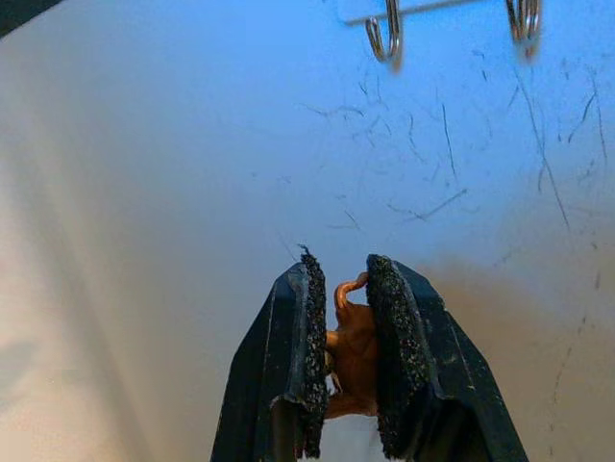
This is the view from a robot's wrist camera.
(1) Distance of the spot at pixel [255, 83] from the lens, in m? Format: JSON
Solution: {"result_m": 0.170}
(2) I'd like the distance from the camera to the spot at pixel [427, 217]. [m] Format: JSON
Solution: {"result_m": 0.135}
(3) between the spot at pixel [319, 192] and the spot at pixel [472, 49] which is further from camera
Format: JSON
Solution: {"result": "spot at pixel [319, 192]"}
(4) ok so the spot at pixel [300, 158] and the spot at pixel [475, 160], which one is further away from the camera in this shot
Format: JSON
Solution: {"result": "spot at pixel [300, 158]"}
